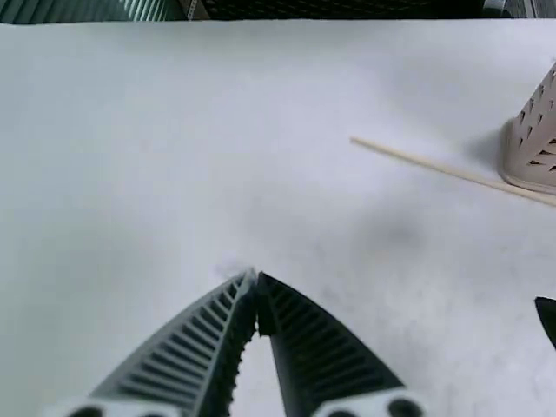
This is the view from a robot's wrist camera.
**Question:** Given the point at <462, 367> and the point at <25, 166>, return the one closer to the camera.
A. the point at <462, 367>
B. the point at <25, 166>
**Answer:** A

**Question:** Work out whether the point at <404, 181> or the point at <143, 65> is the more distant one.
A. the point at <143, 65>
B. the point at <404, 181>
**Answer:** A

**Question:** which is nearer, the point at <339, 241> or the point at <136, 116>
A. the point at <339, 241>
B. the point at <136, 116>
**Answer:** A

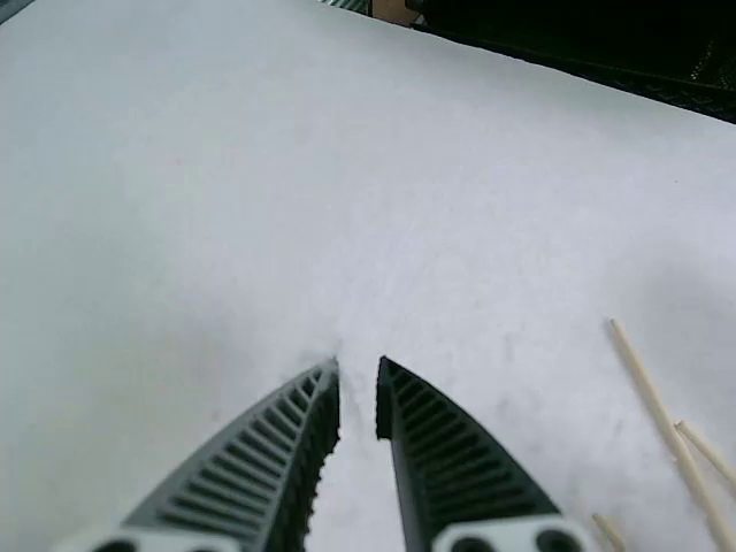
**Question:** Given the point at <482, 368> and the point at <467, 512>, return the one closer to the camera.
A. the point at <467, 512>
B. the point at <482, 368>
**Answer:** A

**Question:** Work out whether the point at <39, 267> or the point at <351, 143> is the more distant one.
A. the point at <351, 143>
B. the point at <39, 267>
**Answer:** A

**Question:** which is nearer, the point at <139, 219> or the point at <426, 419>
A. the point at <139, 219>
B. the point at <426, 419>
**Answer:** B

